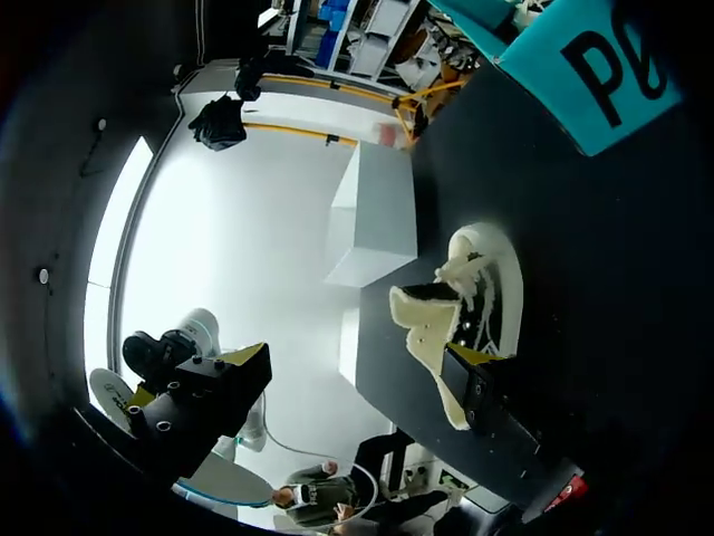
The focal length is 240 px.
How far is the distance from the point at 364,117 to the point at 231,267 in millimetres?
1756

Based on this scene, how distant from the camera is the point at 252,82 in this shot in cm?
135.4

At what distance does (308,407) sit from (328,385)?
0.23 m

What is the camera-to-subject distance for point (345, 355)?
4.833 ft

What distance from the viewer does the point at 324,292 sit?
5.510 ft

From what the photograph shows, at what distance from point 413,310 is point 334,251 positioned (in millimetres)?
600

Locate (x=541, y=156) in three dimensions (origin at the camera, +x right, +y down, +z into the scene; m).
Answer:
(0.220, -0.130, 0.196)

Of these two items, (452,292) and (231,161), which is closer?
(452,292)

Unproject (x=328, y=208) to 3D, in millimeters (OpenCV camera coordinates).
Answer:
(-239, -454, 1834)

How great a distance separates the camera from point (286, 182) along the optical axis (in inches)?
70.05

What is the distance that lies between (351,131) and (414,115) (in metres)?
0.65

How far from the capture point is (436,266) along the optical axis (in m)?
0.41

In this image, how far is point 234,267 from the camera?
152.6cm

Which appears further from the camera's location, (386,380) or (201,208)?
(201,208)

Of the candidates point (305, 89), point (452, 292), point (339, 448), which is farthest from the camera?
point (305, 89)

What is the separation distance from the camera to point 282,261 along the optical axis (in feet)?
5.38

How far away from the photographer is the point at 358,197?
48.0 cm

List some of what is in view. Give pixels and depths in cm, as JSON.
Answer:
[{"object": "shoe", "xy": [469, 302], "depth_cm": 21.7}]
